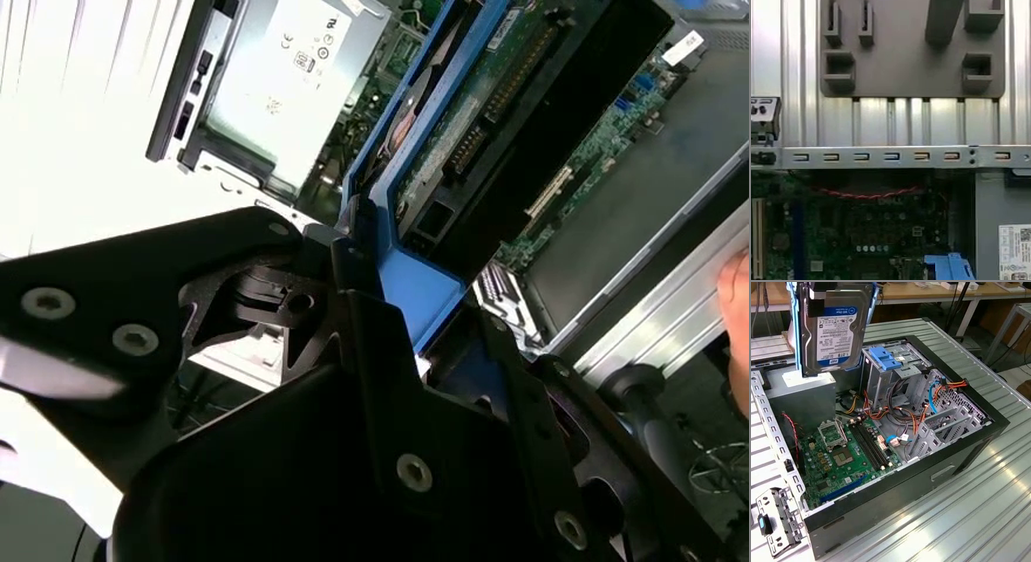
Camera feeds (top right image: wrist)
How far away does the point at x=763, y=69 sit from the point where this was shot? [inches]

~19.9 in

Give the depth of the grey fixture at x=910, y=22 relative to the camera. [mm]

~497 mm

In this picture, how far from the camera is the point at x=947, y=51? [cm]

~49.2 cm

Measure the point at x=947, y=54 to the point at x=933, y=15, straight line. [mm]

~82 mm

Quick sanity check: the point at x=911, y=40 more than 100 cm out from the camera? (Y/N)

N

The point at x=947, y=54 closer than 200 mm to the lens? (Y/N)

N

